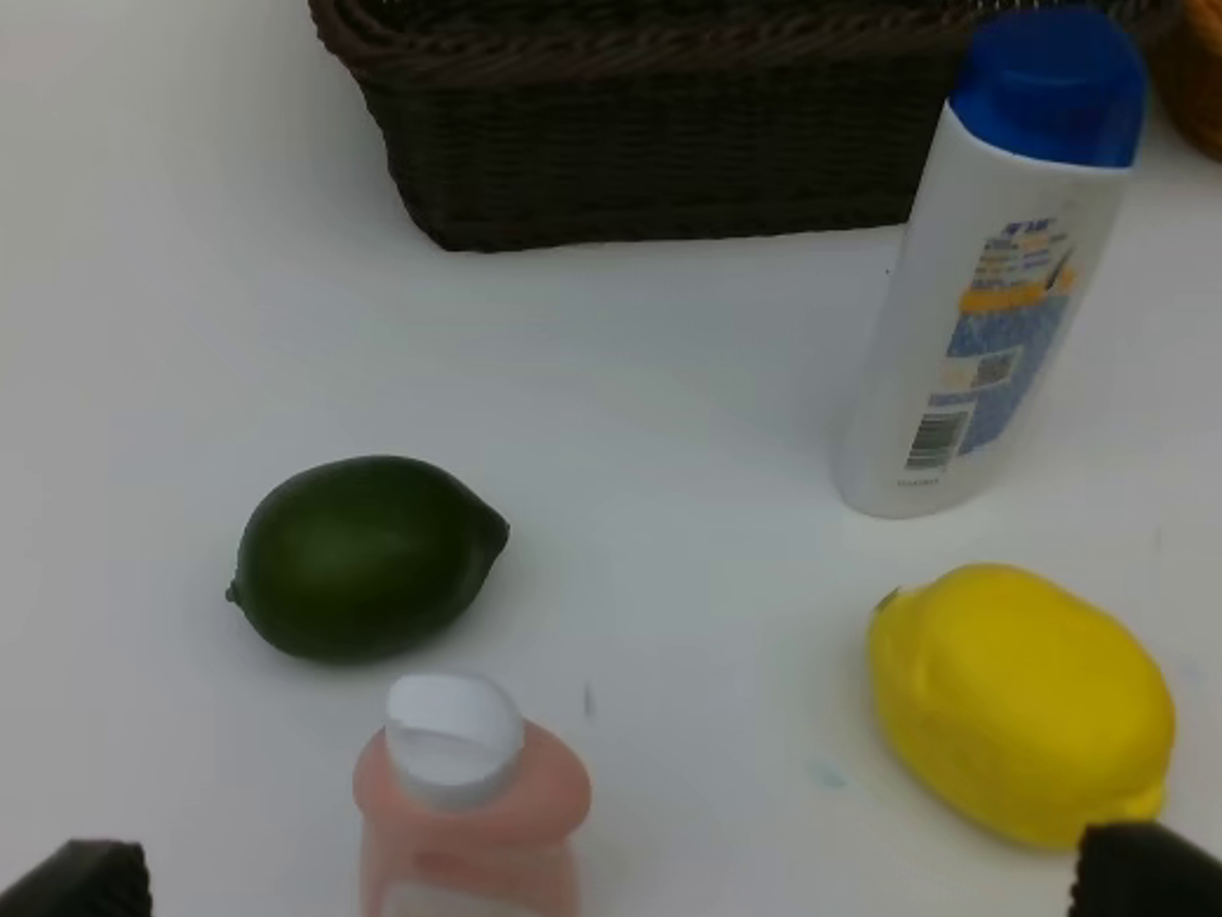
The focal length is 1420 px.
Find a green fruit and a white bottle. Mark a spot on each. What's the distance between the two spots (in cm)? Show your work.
Green fruit: pixel (367, 551), depth: about 40.4 cm
White bottle: pixel (1037, 139), depth: about 35.7 cm
Gap in the image plane: about 20.1 cm
Depth gap = 40.4 - 35.7 = 4.7 cm
Distance = sqrt(gap in the image plane^2 + depth gap^2) = sqrt(20.1^2 + 4.7^2) = 20.6 cm
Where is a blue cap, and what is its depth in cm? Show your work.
Pixel: (1053, 76)
Edge pixels: (961, 70), (1143, 94)
Size in pixels = sqrt((1143 - 961)^2 + (94 - 70)^2) = 184 px
Actual size: about 4.4 cm
Depth = focal length * actual size / size in pixels = 1420 * 4.4 / 184 = 34.0 cm
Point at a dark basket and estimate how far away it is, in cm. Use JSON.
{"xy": [562, 99], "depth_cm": 49.1}
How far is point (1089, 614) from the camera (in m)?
0.397
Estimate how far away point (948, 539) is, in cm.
47.6
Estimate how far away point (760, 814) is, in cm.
41.2
